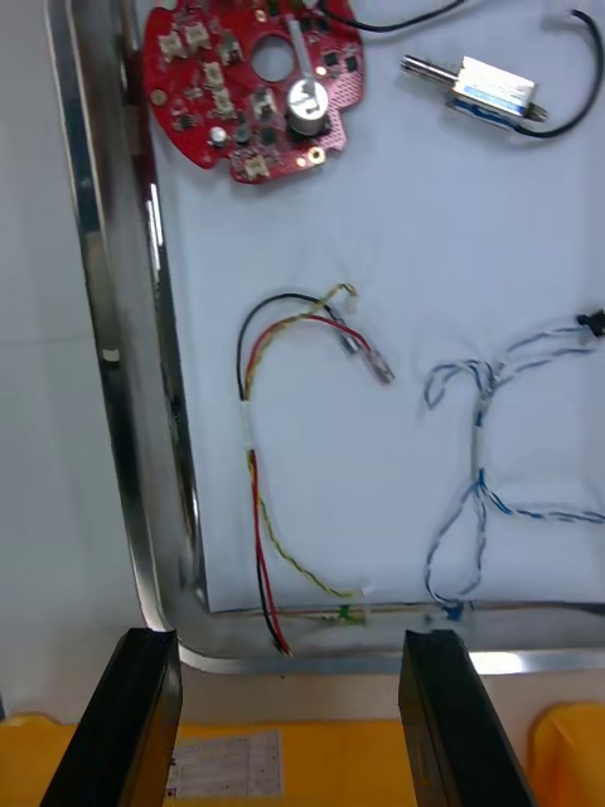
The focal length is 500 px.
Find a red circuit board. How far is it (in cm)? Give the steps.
Position in the image: (177, 80)
Edges: (145, 92), (362, 92)
Span in the image = 362 - 145 = 217 px
Actual span: about 8.9 cm
Depth = focal length * actual span / span in the image = 500 * 8.9 / 217 = 20.5 cm
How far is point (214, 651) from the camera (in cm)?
24.2
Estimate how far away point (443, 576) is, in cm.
24.6
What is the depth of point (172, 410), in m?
0.239
